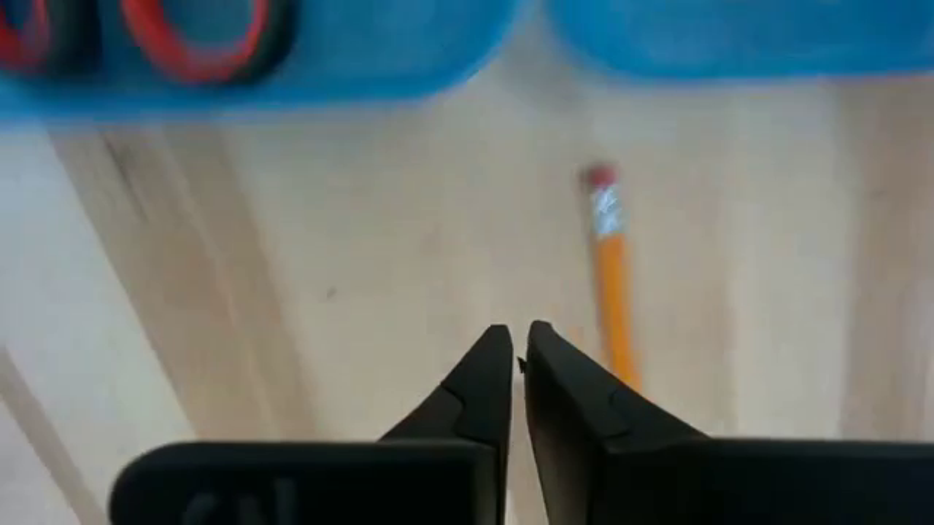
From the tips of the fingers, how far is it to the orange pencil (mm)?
55 mm

